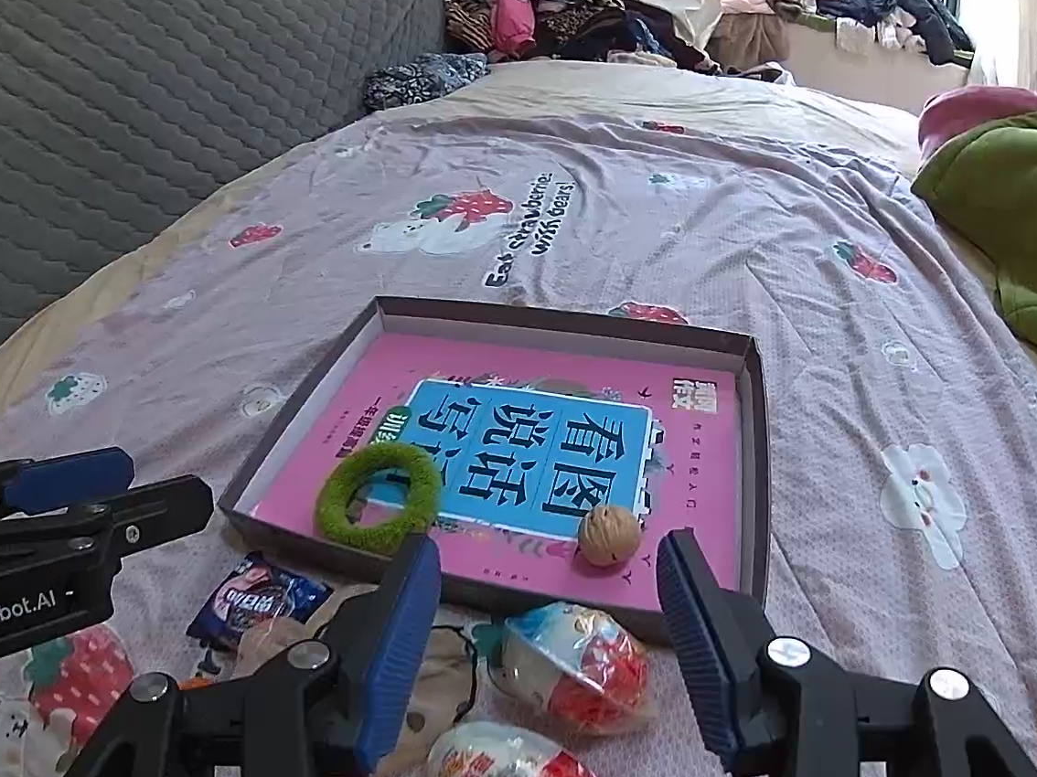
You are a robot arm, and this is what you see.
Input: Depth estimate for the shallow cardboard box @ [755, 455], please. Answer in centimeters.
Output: ~31.7 centimeters.
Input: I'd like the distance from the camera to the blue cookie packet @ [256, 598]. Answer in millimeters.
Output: ~247 millimeters.
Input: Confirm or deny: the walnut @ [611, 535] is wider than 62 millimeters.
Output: No.
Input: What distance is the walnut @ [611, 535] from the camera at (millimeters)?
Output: ~269 millimeters.
